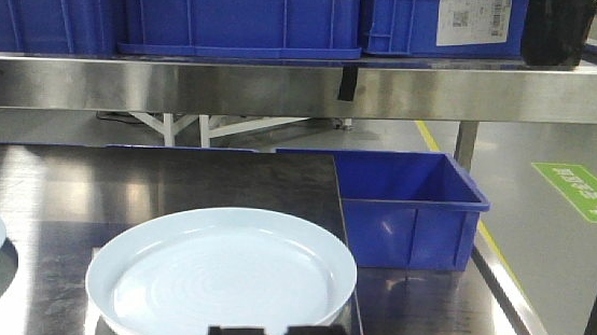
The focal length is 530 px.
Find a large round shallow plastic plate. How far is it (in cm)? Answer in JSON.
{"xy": [190, 271], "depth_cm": 39.6}
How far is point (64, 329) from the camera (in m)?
0.34
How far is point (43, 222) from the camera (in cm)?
47.6
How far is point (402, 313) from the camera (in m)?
1.03
